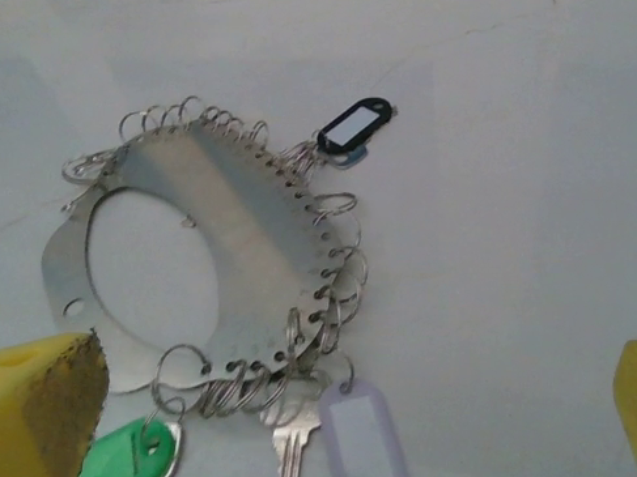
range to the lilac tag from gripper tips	0.084 m
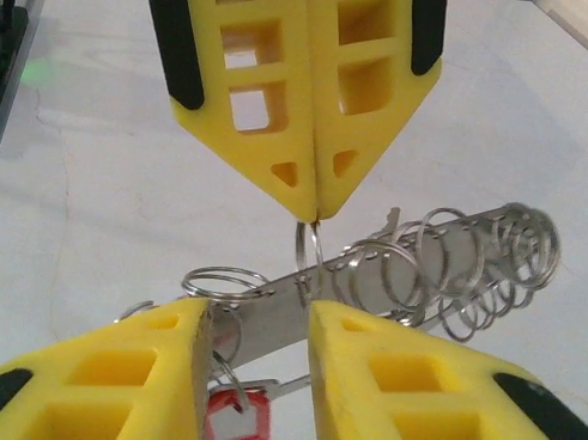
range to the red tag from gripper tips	0.049 m
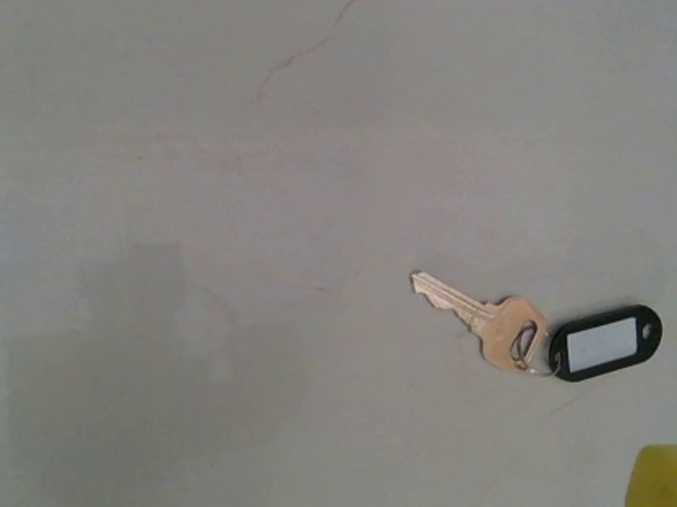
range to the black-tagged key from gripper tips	0.168 m
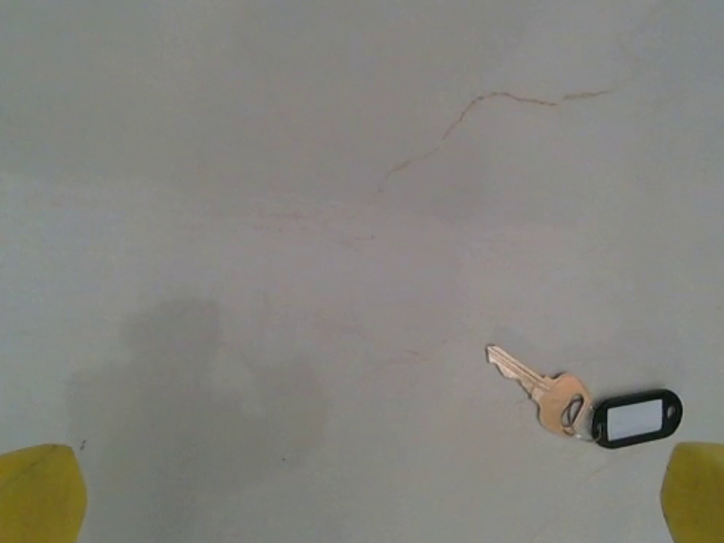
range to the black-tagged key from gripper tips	0.204 m
